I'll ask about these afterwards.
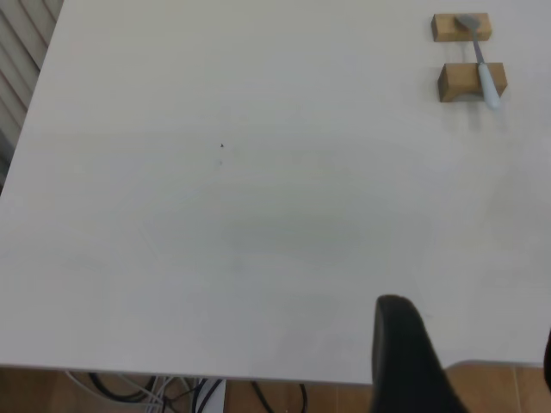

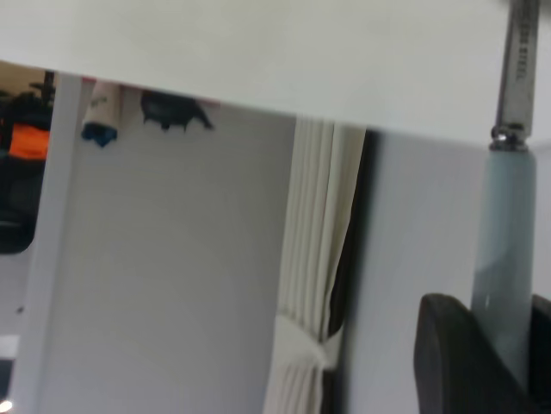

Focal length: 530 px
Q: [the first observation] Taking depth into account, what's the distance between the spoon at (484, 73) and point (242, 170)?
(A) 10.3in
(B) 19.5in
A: A
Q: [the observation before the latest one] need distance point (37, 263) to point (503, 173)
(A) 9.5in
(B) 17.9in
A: B
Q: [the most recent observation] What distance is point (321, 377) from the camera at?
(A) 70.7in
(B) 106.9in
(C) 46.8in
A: C
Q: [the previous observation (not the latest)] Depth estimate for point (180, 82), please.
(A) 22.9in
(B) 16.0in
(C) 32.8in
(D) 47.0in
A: A
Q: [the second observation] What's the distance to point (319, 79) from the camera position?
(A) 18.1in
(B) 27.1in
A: A
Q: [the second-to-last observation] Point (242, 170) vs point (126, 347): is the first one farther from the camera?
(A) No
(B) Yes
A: B
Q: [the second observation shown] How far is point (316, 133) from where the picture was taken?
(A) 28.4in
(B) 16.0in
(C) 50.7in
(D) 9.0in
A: C
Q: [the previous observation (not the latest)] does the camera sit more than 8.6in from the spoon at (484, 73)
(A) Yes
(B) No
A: A
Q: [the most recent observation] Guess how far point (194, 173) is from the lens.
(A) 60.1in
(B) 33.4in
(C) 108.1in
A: A
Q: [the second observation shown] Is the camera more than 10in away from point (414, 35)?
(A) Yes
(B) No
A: A
